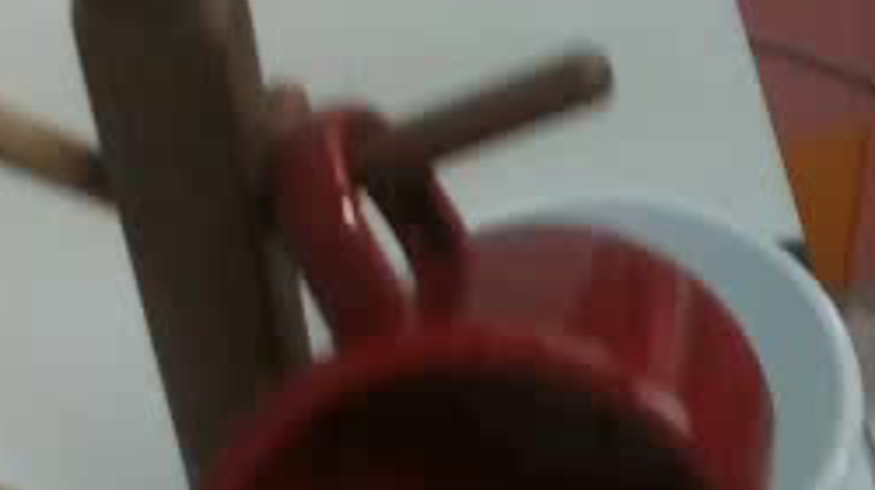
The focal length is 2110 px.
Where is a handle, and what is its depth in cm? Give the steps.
Pixel: (348, 274)
Opposite edges: (316, 117), (416, 317)
Span in the image = sqrt((416 - 316)^2 + (317 - 117)^2) = 224 px
True span ≈ 3.5 cm
Distance from the camera = focal length * true span / span in the image = 2110 * 3.5 / 224 = 33.0 cm
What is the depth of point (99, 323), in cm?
66.3
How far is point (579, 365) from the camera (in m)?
0.318
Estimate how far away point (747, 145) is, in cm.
71.4
